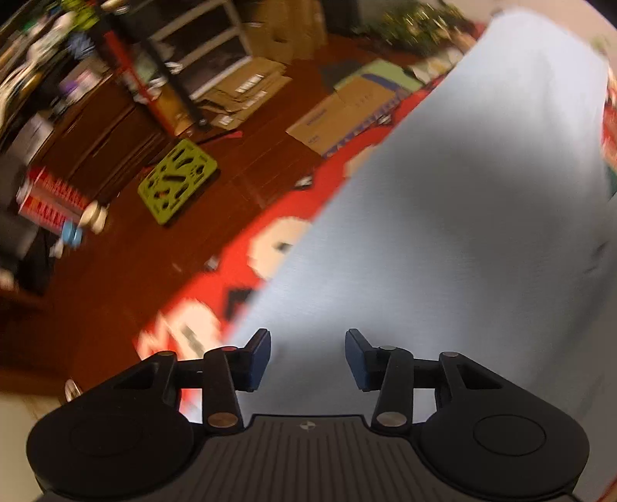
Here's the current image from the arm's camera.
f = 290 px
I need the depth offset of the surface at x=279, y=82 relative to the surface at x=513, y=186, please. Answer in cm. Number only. 84.0
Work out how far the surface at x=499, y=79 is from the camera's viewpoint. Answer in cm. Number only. 27.6
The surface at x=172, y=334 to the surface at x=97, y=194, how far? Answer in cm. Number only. 122.7
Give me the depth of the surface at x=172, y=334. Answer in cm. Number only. 26.2
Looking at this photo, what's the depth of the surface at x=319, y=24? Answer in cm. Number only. 100.3
